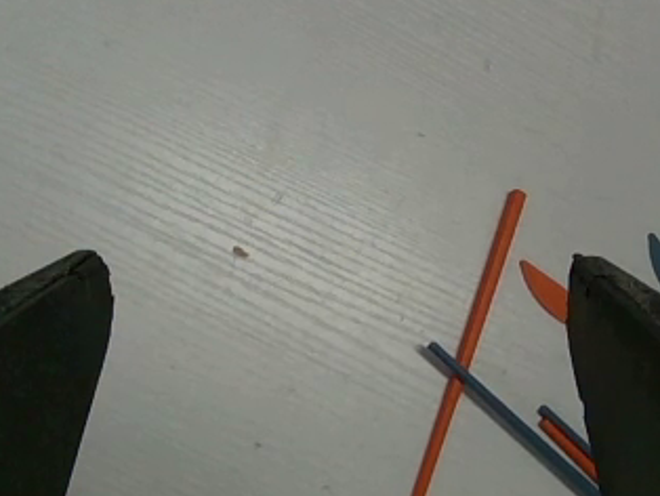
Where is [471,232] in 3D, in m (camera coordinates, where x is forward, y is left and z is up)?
(0.384, -0.066, 0.008)

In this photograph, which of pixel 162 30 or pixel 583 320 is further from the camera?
pixel 162 30

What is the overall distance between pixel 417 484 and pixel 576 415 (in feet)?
0.274

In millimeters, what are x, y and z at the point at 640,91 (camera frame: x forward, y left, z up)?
(420, -162, 82)

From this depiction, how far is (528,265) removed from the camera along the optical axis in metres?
0.388

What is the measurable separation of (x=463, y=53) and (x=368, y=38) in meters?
0.049

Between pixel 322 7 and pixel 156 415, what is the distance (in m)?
0.196

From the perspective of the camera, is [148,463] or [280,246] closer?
[148,463]

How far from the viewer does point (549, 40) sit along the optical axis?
0.411 metres

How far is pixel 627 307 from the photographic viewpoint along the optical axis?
0.114m

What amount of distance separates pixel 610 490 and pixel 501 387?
10.09 inches

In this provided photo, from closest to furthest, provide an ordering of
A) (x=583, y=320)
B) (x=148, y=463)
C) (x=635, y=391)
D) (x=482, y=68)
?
(x=635, y=391) < (x=583, y=320) < (x=148, y=463) < (x=482, y=68)

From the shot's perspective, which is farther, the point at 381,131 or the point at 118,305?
the point at 381,131

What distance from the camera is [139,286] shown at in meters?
0.344

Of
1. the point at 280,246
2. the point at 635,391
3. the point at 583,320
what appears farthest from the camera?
the point at 280,246

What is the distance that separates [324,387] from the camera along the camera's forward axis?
357 mm

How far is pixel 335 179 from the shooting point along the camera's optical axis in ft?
1.219

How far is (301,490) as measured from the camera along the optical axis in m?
0.348

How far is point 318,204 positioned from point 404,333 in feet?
0.224

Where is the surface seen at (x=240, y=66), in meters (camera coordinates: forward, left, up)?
(0.368, 0.040, 0.082)

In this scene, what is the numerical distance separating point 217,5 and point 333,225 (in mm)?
113

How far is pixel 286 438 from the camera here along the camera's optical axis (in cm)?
35.0

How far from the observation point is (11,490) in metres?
0.114
